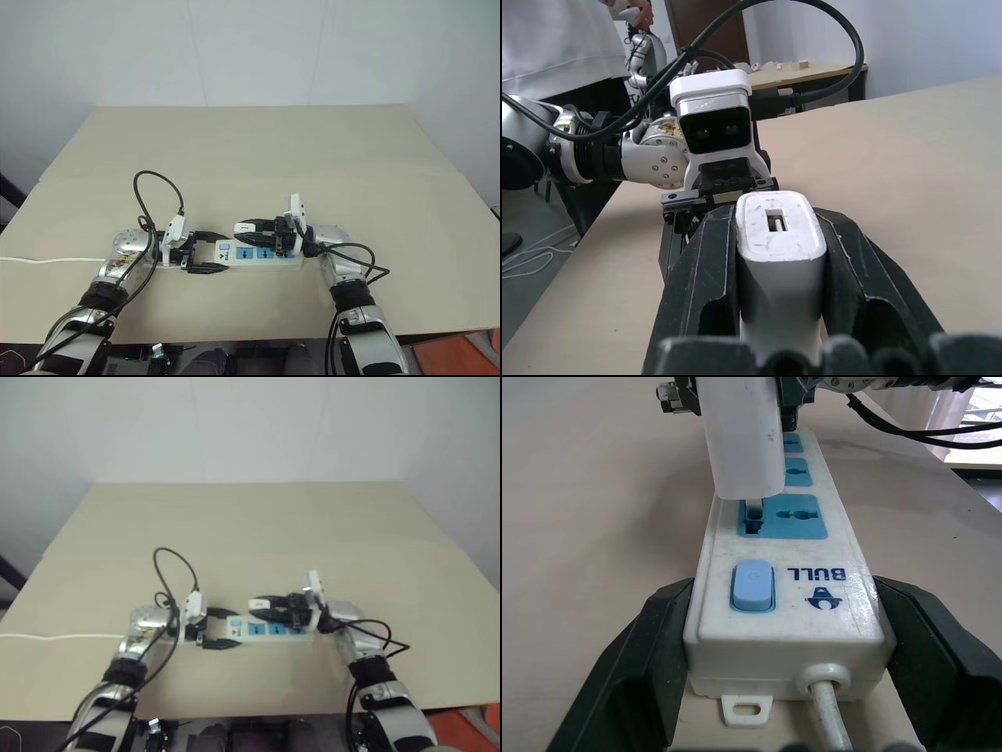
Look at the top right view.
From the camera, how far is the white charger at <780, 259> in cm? 6.9cm.
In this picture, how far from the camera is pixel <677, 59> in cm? Maybe 19.2cm.
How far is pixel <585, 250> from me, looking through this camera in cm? It's 32.9cm away.
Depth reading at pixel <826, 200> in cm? Roughly 32.9cm from the viewpoint.
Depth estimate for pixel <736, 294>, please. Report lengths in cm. 7.0cm.
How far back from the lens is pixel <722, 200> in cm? I'd estimate 19.1cm.
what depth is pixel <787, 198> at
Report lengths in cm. Roughly 9.3cm from the viewpoint.
